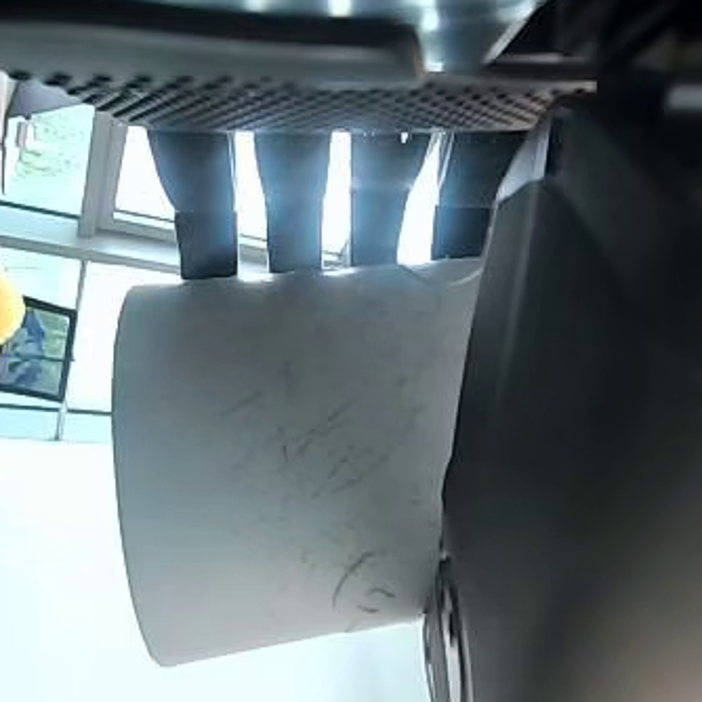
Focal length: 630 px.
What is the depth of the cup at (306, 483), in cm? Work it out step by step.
True size ~ 6.2 cm
Endpoints: (289, 275), (319, 634)
Size in the image = sqrt((319 - 289)**2 + (634 - 275)**2) = 360 px
Distance from the camera = focal length * true size / size in the image = 630 * 6.2 / 360 = 10.8 cm
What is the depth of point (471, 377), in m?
0.07
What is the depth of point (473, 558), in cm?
7.0
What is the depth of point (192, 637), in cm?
10.5
